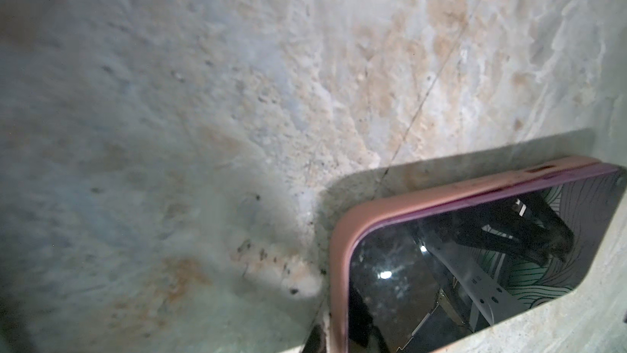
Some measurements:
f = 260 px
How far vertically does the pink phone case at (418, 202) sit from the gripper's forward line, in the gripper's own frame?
That's 4.6 cm up, gripper frame.

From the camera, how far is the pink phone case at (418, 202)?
Somewhere near 8.4 cm.

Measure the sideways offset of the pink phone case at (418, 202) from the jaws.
From here, 2.6 cm to the right.

